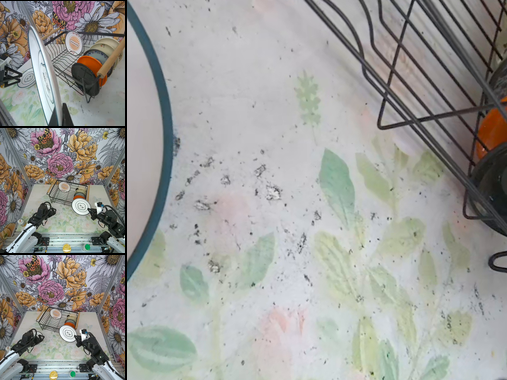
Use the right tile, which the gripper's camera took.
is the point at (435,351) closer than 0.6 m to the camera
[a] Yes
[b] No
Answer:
[a]
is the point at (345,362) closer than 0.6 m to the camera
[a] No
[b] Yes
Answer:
[b]
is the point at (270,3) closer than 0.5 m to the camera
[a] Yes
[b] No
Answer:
[a]
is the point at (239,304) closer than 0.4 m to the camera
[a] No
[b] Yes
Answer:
[b]
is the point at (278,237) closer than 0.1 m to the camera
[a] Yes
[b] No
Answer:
[b]
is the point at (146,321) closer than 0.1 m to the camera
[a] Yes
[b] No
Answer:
[b]
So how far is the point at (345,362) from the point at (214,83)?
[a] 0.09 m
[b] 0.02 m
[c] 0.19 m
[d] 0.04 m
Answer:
[c]
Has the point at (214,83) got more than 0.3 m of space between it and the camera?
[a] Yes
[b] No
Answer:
[b]
